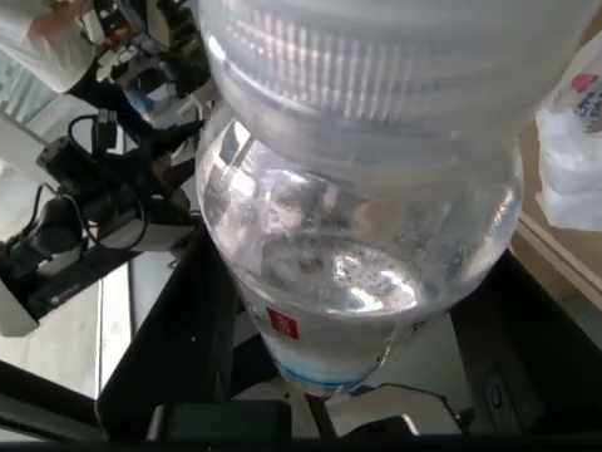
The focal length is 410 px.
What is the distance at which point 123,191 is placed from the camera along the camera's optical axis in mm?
593

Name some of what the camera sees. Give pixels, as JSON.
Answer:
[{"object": "bottle", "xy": [364, 239]}]

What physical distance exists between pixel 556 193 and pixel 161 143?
55.0 cm

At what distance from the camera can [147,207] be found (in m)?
0.612

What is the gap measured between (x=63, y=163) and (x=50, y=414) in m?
0.335

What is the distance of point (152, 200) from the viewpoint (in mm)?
621

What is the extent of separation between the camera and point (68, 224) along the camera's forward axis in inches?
23.10

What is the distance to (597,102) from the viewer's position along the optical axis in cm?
53.1

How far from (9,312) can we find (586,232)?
2.686ft

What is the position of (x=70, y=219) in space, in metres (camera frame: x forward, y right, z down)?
(0.586, -0.334, -0.010)

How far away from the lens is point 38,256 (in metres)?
0.615

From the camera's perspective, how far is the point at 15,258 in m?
0.616

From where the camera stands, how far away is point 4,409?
33.2cm

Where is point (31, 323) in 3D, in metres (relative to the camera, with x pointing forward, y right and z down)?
(0.664, -0.444, 0.160)

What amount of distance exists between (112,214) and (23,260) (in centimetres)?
16.2
